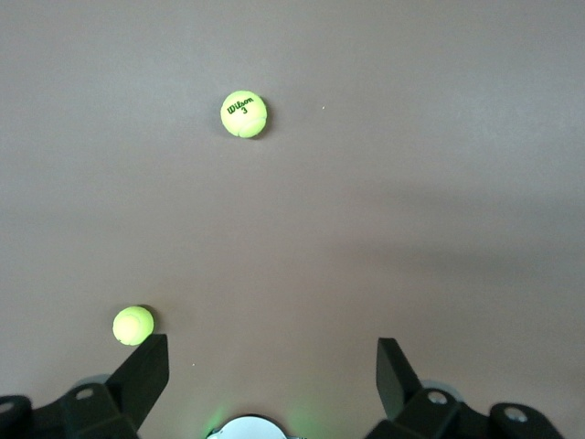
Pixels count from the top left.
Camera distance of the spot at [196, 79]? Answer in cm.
56.1 centimeters
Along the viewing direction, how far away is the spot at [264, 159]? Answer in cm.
58.6 centimeters
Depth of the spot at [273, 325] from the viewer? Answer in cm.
65.5 centimeters
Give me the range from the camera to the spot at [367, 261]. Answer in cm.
61.8 centimeters
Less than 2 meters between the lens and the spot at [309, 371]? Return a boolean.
True
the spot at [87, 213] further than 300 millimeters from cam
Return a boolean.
True
